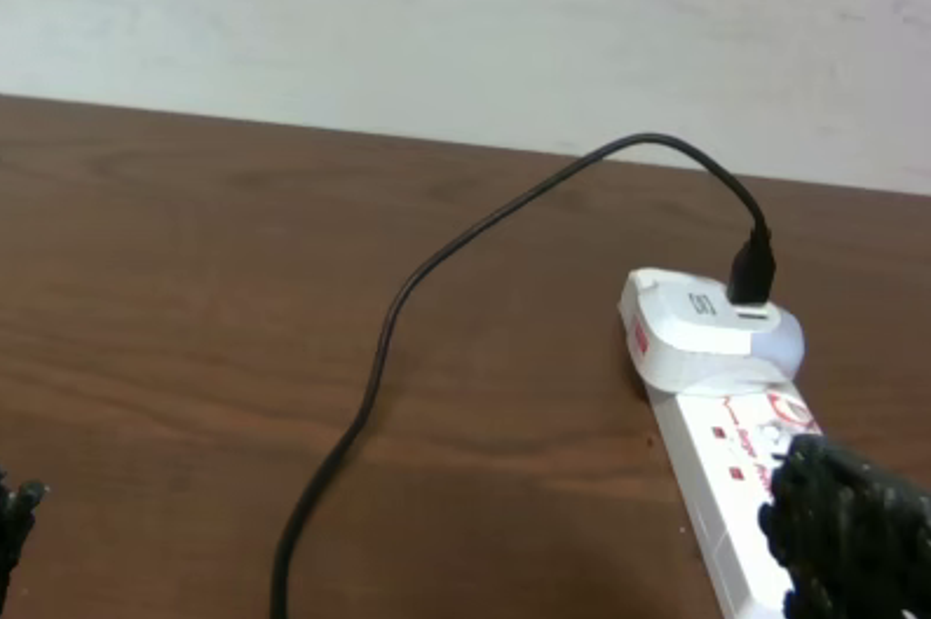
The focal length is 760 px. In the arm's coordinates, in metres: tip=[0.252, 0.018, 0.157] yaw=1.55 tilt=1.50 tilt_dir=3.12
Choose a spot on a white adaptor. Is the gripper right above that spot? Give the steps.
White adaptor: pixel (718, 350)
Where the gripper would land: below the picture
Gap right in the picture ≈ 0.154 m
Gap up in the picture ≈ 0.195 m
Picture right, in the arm's axes = (cos(yaw), sin(yaw)) = (cos(1.55), sin(1.55)) = (0.021, 1.000)
Picture up, in the arm's axes = (-sin(yaw), cos(yaw)) = (-1.000, 0.021)
Move = gap right × picture right + gap up × picture up = 0.154 × (0.021, 1.000) + 0.195 × (-1.000, 0.021) = (-0.192, 0.158) m
New position = tip + move = (0.252, 0.018) + (-0.192, 0.158) = (0.060, 0.176) m
Length of the move = √((-0.192)² + 0.158²) = 0.249 m
Lined up (within 0.02 m)? 0.249 ≥ 0.02, so no
